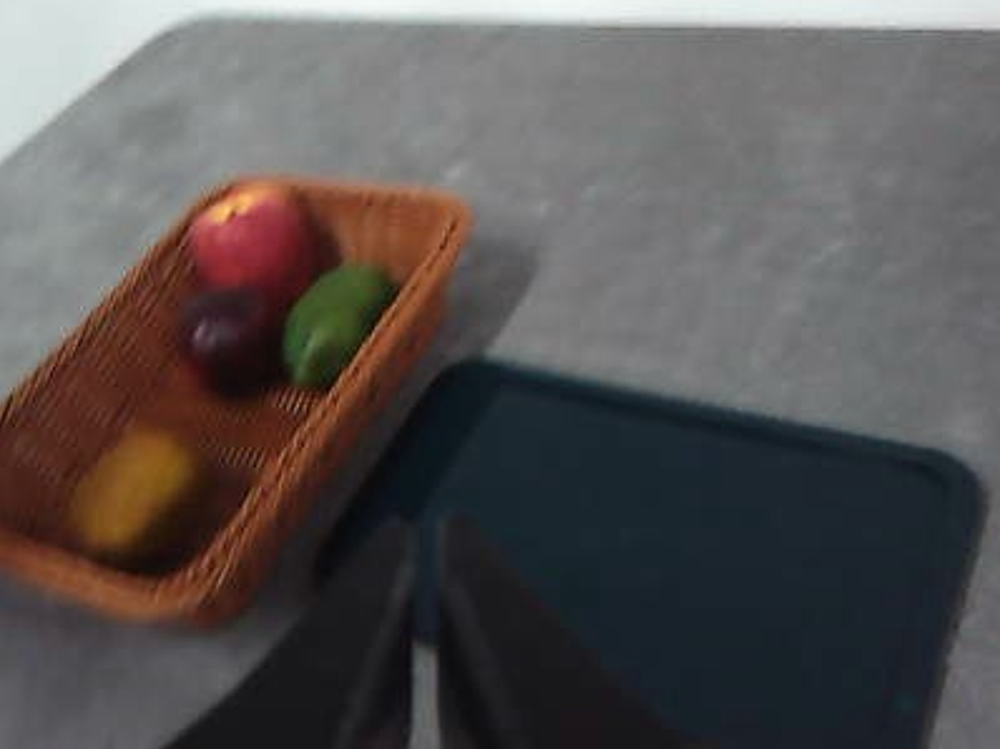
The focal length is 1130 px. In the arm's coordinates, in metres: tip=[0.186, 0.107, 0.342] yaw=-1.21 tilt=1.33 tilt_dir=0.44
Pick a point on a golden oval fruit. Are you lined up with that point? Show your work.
Golden oval fruit: at (136, 493)
Where the gripper would land if it went straight down: below the image
Error right in the image ≈ -0.211 m
Error up in the image ≈ 0.286 m
Image right, in the arm's axes = (cos(yaw), sin(yaw)) = (cos(-1.21), sin(-1.21)) = (0.353, -0.936)
Image up, in the arm's axes = (-sin(yaw), cos(yaw)) = (0.936, 0.353)
Move = error right * image right + error up * image up = -0.211 * (0.353, -0.936) + 0.286 * (0.936, 0.353) = (0.193, 0.298) m
Target = tip + move = (0.186, 0.107) + (0.193, 0.298) = (0.379, 0.405) m
Length of the move = sqrt(0.193^2 + 0.298^2) = 0.355 m
Lined up (within 0.02 m)? 0.355 >= 0.02, so no
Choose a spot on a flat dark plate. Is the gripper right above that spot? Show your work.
Flat dark plate: at (702, 576)
Where the gripper would land if it went straight down: below the image
Error right in the image ≈ 0.031 m
Error up in the image ≈ 0.234 m
Image right, in the arm's axes = (cos(yaw), sin(yaw)) = (cos(-1.21), sin(-1.21)) = (0.353, -0.936)
Image up, in the arm's axes = (-sin(yaw), cos(yaw)) = (0.936, 0.353)
Move = error right * image right + error up * image up = 0.031 * (0.353, -0.936) + 0.234 * (0.936, 0.353) = (0.230, 0.054) m
Target = tip + move = (0.186, 0.107) + (0.230, 0.054) = (0.416, 0.161) m
Length of the move = sqrt(0.230^2 + 0.054^2) = 0.236 m
Lined up (within 0.02 m)? 0.236 >= 0.02, so no
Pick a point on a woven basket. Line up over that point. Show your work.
Woven basket: at (368, 368)
Where the gripper would land if it went straight down: below the image
Error right in the image ≈ -0.100 m
Error up in the image ≈ 0.339 m
Image right, in the arm's axes = (cos(yaw), sin(yaw)) = (cos(-1.21), sin(-1.21)) = (0.353, -0.936)
Image up, in the arm's axes = (-sin(yaw), cos(yaw)) = (0.936, 0.353)
Move = error right * image right + error up * image up = -0.100 * (0.353, -0.936) + 0.339 * (0.936, 0.353) = (0.282, 0.213) m
Target = tip + move = (0.186, 0.107) + (0.282, 0.213) = (0.468, 0.320) m
Length of the move = sqrt(0.282^2 + 0.213^2) = 0.353 m
Already lined up (within 0.02 m)? 0.353 >= 0.02, so no
